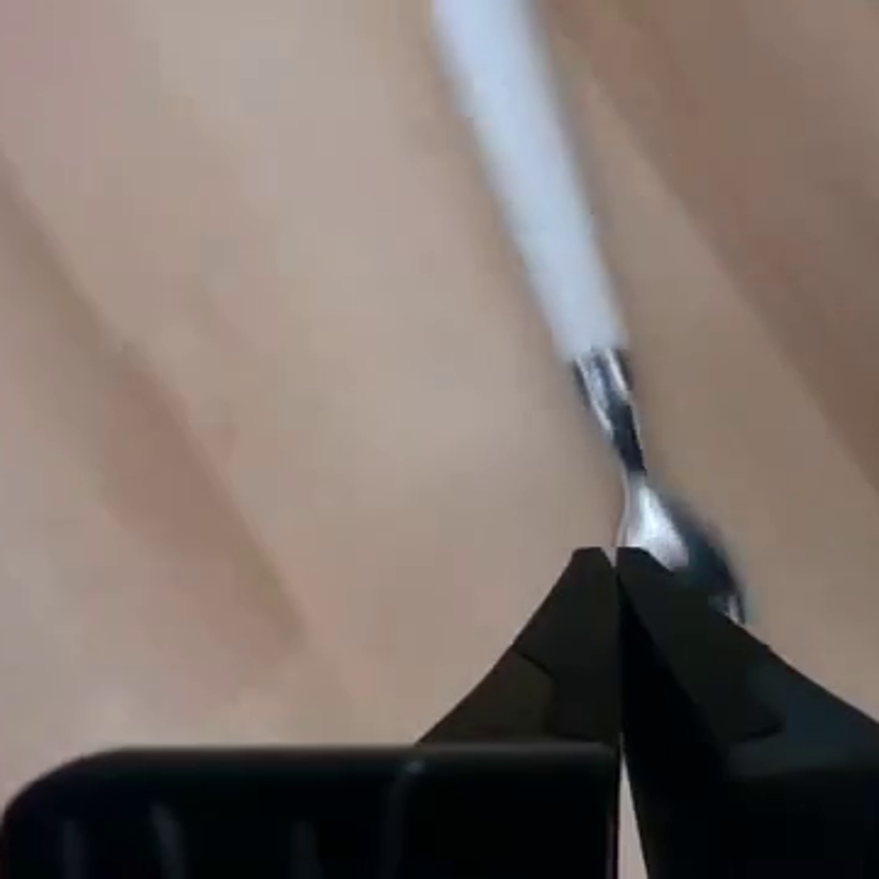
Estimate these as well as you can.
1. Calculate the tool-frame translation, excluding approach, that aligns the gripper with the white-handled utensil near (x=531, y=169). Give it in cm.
It's 1.3cm to the left and 5.1cm up in the gripper's frame.
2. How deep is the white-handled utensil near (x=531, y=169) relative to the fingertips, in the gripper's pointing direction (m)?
Something like 0.059m.
